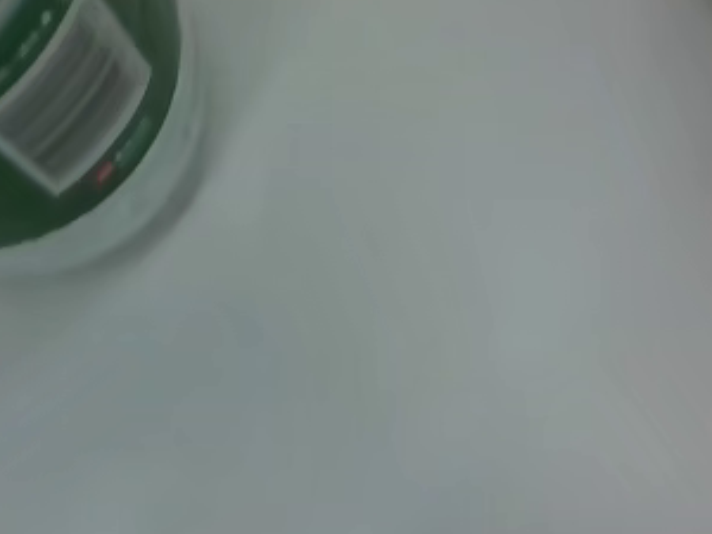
Query: How far is the surface at (x=698, y=361) from where the picture was taken, in inches? Round it. Tell me briefly.
Result: Approximately 8 in.
Query: In this picture, how far from the camera is the surface at (x=191, y=482), in inches? Round it. Answer in a sentence.
Result: It's roughly 9 in from the lens.
Query: From the surface at (x=539, y=112), how far is the surface at (x=122, y=352), in inches? Round it. Tell me briefly.
Result: Around 3 in, point to point.
